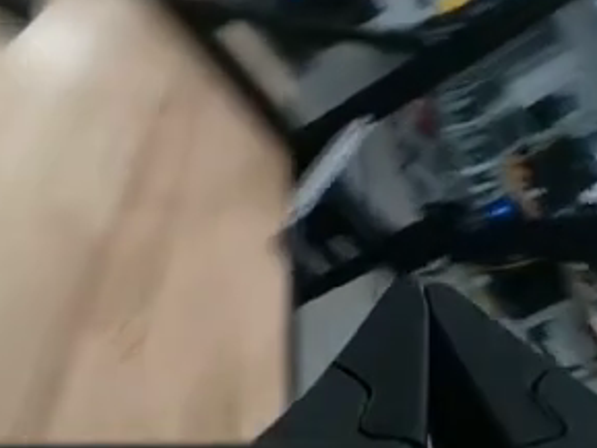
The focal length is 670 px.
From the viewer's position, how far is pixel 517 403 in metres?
0.07

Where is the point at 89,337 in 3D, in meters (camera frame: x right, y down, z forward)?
(-0.120, 0.066, 0.404)

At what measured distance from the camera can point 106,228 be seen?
46.6 cm

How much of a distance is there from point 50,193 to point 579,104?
4.55 meters

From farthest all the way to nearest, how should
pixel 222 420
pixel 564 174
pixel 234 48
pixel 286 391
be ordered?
pixel 564 174 → pixel 234 48 → pixel 286 391 → pixel 222 420

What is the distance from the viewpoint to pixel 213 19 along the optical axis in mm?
754

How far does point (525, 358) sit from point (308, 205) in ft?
2.32

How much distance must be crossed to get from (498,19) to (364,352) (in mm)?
717

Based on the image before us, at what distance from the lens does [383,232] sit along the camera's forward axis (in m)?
0.95

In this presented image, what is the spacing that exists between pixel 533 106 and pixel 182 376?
450.3cm

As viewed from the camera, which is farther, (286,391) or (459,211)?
(459,211)

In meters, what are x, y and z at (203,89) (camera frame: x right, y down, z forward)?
(-0.099, -0.143, 0.720)

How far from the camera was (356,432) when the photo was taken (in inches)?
2.43

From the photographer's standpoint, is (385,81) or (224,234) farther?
(385,81)

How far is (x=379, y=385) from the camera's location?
71 millimetres

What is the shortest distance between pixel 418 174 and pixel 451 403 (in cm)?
483.7

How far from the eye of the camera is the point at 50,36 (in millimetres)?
519

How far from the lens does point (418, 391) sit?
0.07m

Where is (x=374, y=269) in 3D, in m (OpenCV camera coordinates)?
(0.113, 0.066, 0.969)

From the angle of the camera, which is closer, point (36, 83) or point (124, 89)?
point (36, 83)

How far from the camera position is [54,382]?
0.37 m

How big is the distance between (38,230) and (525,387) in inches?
15.20

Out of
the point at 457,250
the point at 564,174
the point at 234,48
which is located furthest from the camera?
the point at 564,174
